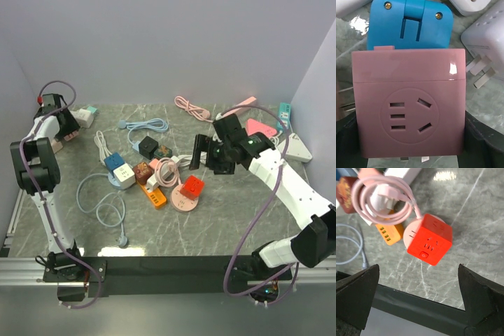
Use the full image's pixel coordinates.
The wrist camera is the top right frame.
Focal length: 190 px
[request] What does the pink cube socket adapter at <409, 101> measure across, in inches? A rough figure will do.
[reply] I'd put it at 2 inches.
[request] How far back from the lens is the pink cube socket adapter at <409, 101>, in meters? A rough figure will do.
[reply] It's roughly 0.10 meters from the lens.
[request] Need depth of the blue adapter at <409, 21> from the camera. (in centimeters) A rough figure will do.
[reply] Looks like 14 centimeters.
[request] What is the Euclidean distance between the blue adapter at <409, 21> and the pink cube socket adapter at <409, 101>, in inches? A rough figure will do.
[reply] approx 3 inches
